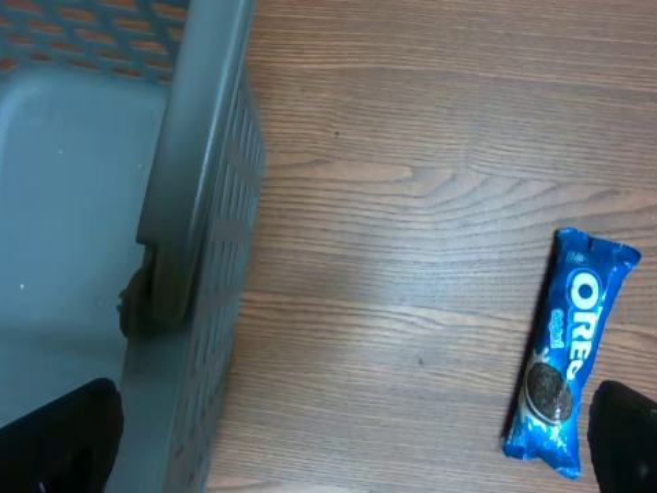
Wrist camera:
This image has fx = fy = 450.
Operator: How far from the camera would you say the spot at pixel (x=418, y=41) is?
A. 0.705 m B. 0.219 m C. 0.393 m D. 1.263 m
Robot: C.
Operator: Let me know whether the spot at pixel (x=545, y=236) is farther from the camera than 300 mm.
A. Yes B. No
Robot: A.
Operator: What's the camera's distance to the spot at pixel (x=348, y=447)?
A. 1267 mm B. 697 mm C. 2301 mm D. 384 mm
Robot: D.
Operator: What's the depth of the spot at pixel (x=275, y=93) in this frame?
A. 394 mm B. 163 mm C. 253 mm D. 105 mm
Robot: A.
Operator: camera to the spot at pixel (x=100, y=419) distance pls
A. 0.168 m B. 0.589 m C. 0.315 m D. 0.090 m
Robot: D.
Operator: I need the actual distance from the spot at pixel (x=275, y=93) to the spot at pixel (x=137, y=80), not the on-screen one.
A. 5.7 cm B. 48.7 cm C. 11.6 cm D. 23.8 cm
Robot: C.
